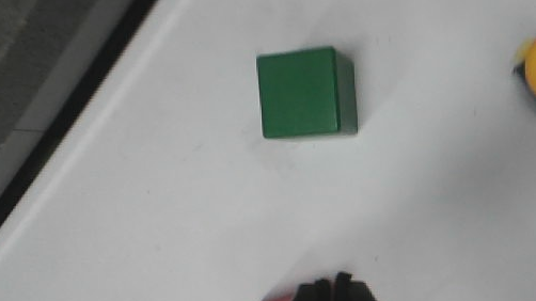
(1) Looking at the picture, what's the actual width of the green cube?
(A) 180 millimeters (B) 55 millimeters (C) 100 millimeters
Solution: B
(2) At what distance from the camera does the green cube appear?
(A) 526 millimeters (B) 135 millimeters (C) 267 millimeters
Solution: C
